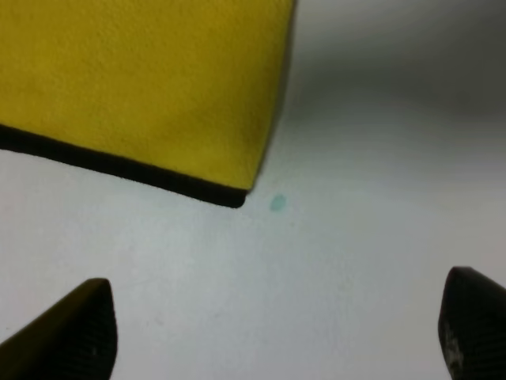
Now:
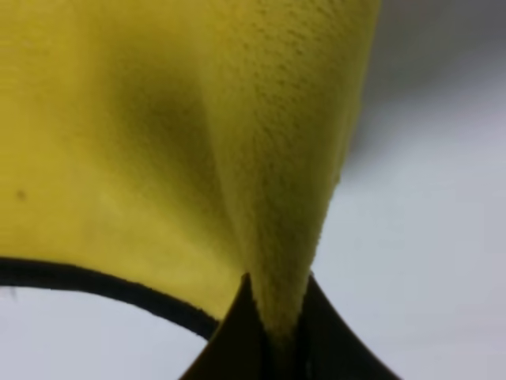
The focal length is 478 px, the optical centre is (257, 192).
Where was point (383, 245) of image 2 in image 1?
[327, 236]
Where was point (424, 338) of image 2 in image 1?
[350, 331]
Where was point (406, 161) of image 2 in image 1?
[358, 165]
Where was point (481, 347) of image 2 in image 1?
[399, 350]
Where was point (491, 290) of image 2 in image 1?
[414, 295]
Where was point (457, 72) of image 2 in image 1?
[410, 97]
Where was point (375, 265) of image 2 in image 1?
[318, 253]
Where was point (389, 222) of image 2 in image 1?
[336, 217]
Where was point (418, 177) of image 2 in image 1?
[366, 181]
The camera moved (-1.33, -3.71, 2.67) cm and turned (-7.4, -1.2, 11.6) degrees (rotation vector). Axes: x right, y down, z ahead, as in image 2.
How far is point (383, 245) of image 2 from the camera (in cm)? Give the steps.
Same point in image 1: (327, 236)
Lens distortion: small
Corrected for the turn = (327, 236) rotated by (7.4, 1.2, -11.6) degrees = (338, 159)
Disparity in y = 159 - 245 = -86 px
Pixels from centre = 159 - 192 = -33 px
Depth = (focal length * move down - pixels from centre * move ahead) / disparity = (478 * (-3.71) - (-33) * 2.67) / (-86) = (-1773.38 - (-88.11)) / (-86) = -1685.27 / (-86) = 19.6 cm
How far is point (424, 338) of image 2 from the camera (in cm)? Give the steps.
Same point in image 1: (350, 331)
Lens distortion: small
Corrected for the turn = (350, 331) rotated by (7.4, 1.2, -11.6) degrees = (377, 245)
Disparity in y = 245 - 338 = -93 px
Pixels from centre = 245 - 192 = 53 px
Depth = (focal length * move down - pixels from centre * move ahead) / disparity = (478 * (-3.71) - 53 * 2.67) / (-93) = (-1773.38 - 141.51) / (-93) = -1914.89 / (-93) = 20.6 cm
